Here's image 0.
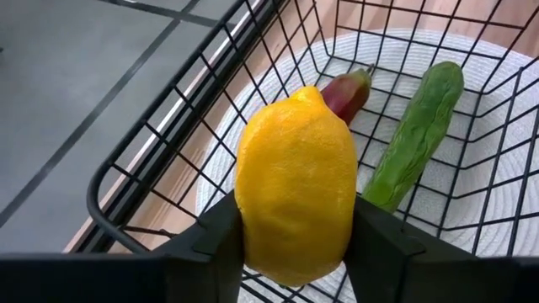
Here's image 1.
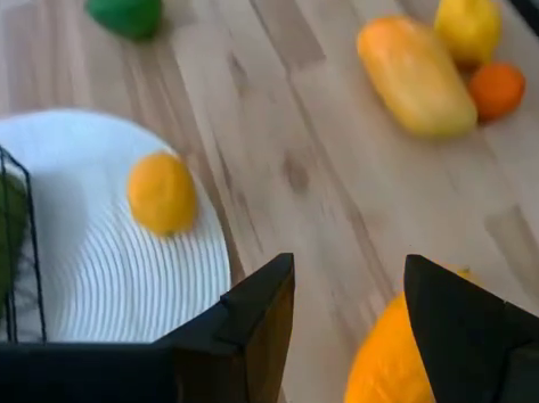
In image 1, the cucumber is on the left.
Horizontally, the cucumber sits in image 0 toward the right.
